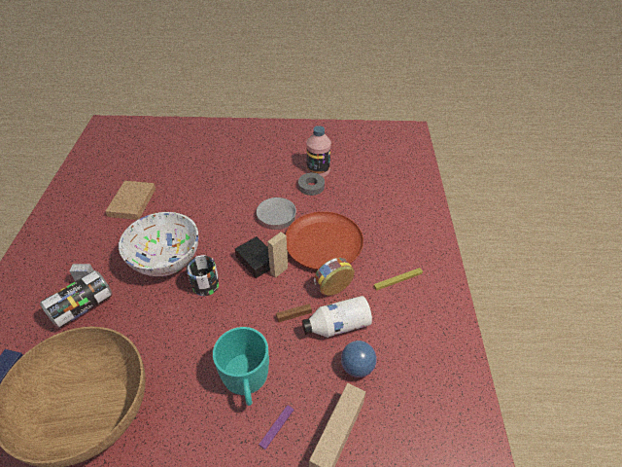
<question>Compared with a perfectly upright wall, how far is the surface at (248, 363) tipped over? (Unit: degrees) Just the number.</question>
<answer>90</answer>
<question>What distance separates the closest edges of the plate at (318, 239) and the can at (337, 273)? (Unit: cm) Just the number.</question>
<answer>1.2</answer>
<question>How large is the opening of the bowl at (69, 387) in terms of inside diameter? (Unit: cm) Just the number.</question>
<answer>23.0</answer>
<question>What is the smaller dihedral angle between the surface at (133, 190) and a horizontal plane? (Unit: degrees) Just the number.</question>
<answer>0</answer>
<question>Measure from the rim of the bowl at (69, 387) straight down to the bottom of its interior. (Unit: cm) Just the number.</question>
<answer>8.2</answer>
